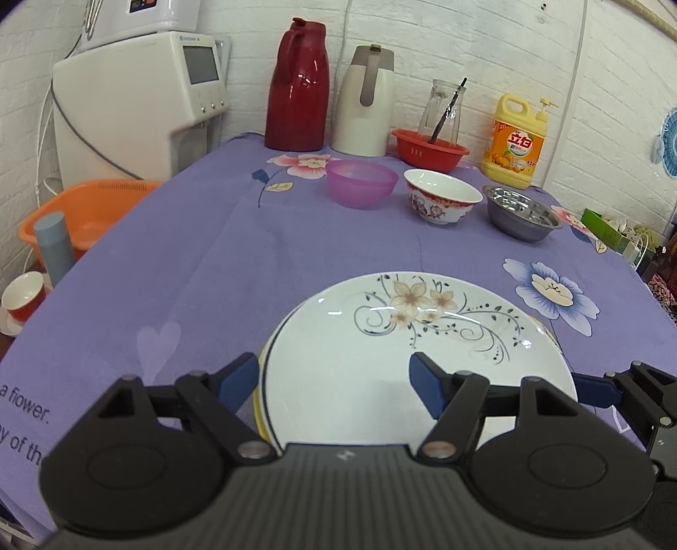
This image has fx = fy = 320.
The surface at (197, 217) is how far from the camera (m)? 0.331 meters
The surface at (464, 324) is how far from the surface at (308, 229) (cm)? 20.4 centimeters
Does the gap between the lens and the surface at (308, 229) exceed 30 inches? no
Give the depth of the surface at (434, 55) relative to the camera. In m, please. 0.630 meters
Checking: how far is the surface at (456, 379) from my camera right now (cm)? 10.4 centimeters
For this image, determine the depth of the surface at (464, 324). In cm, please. 20.9 centimeters
